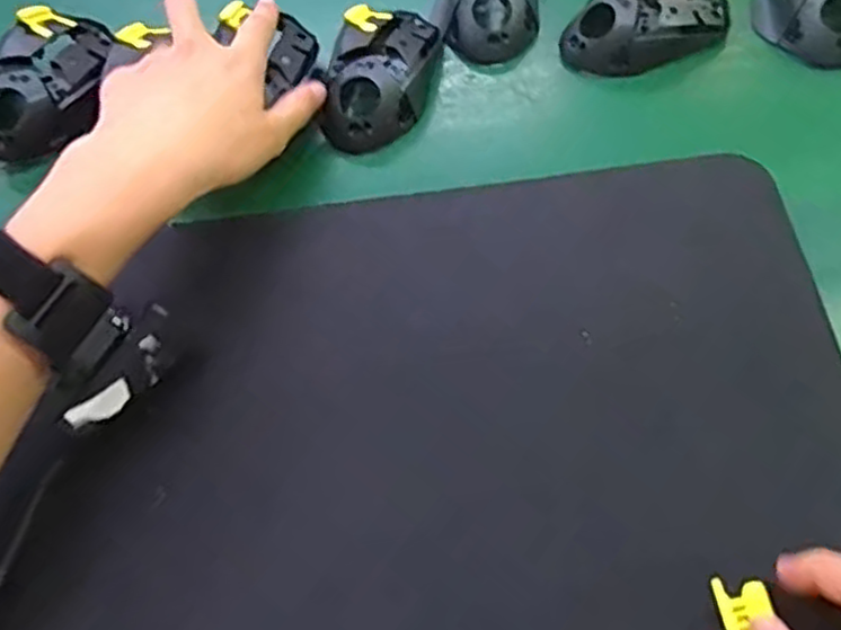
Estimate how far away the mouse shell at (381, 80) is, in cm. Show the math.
Endpoints: (402, 10), (354, 155)
Real size: about 9.9 cm
Size in pixels = sqrt((402 - 354)^2 + (155 - 10)^2) = 153 px
Focal length: about 780 px
Depth = focal length * real size / size in pixels = 780 * 9.9 / 153 = 50.5 cm
